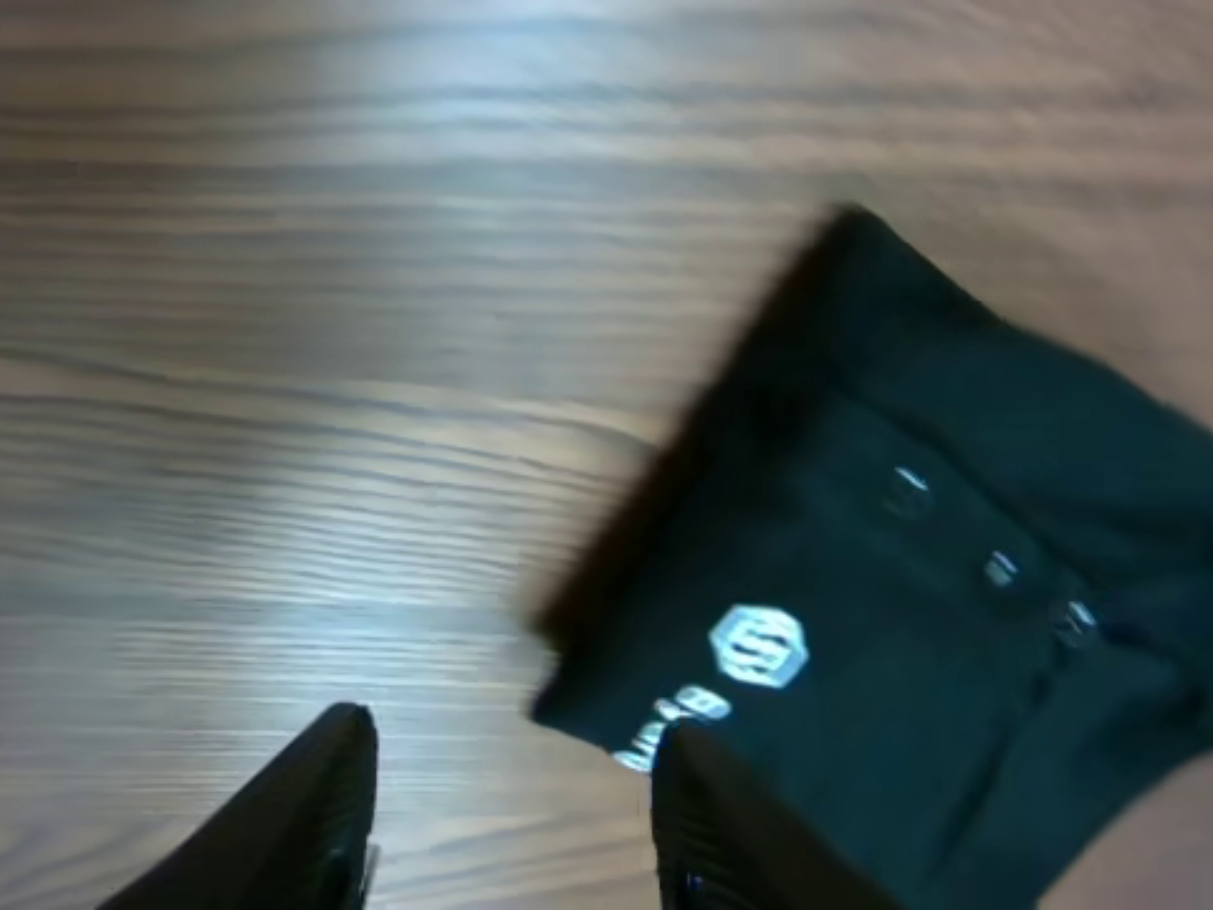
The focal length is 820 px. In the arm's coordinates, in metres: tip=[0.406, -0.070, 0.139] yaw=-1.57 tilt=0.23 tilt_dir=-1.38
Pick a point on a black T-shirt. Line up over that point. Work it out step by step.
Black T-shirt: pixel (948, 582)
Where the gripper would land: (400, 368)
Error right in the image: about 0.150 m
Error up in the image: about -0.059 m
Image right, in the arm's axes = (cos(yaw), sin(yaw)) = (cos(-1.57), sin(-1.57)) = (0.001, -1.000)
Image up, in the arm's axes = (-sin(yaw), cos(yaw)) = (1.000, 0.001)
Move = error right * image right + error up * image up = 0.150 * (0.001, -1.000) + (-0.059) * (1.000, 0.001) = (-0.059, -0.150) m
New position = tip + move = (0.406, -0.070) + (-0.059, -0.150) = (0.347, -0.220) m
Distance to move = sqrt((-0.059)^2 + (-0.150)^2) = 0.161 m
Already lined up (within 0.02 m)? 0.161 >= 0.02, so no
